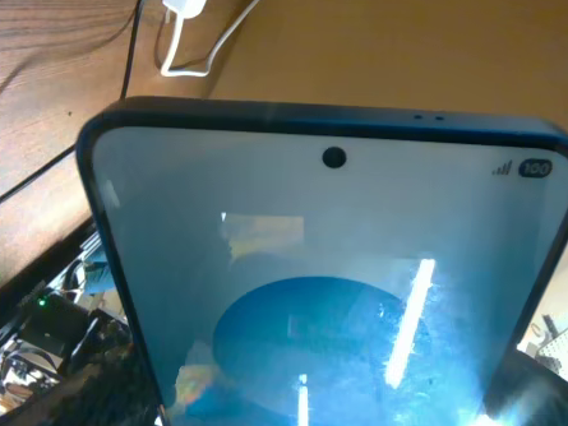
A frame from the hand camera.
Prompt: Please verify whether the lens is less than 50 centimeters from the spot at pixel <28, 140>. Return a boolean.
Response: true

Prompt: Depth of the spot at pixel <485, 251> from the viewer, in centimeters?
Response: 7.1 centimeters

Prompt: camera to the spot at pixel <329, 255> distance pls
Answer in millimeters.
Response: 74 millimeters

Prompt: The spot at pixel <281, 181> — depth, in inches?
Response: 2.7 inches

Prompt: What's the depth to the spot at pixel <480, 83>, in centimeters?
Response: 73.3 centimeters

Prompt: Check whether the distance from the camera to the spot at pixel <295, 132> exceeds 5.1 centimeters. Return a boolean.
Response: true

